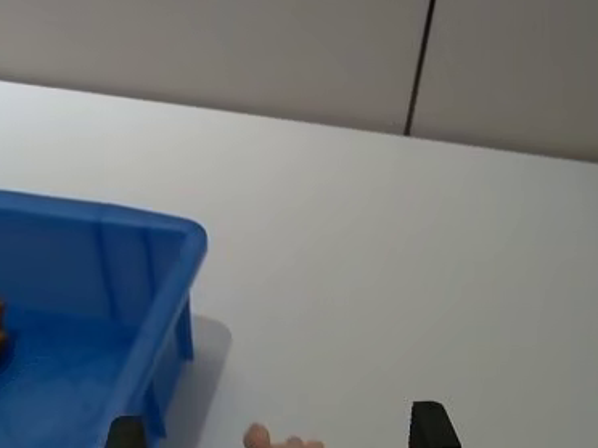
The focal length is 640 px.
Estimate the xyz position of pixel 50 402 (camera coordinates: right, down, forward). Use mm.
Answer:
(-116, 83, 283)

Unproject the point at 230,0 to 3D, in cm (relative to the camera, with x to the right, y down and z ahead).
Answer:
(-5.1, -16.5, 47.8)

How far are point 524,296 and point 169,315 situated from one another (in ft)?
0.717

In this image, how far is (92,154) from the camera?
1.502ft

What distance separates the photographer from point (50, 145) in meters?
0.464

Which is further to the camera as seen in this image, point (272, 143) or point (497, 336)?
point (272, 143)

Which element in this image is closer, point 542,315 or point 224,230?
point 542,315

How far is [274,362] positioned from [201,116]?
256 mm

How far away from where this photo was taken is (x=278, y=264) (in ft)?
1.236

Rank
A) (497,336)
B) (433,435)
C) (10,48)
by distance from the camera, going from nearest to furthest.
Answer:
(433,435)
(497,336)
(10,48)

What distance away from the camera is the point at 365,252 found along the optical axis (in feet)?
1.278

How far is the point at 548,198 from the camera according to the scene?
1.468ft

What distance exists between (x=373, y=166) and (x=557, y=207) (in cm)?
12.7

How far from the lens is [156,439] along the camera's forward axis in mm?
272

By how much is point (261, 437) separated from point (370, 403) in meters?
0.085

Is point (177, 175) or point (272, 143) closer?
point (177, 175)

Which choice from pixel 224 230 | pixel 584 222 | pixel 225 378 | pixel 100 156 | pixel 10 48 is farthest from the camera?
pixel 10 48

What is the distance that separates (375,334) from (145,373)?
150 millimetres

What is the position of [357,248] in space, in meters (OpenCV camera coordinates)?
(0.036, 0.015, 0.393)

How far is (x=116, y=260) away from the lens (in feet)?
0.972

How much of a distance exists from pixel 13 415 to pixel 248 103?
322 millimetres

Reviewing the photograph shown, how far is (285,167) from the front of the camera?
0.458m

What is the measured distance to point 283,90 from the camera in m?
0.512
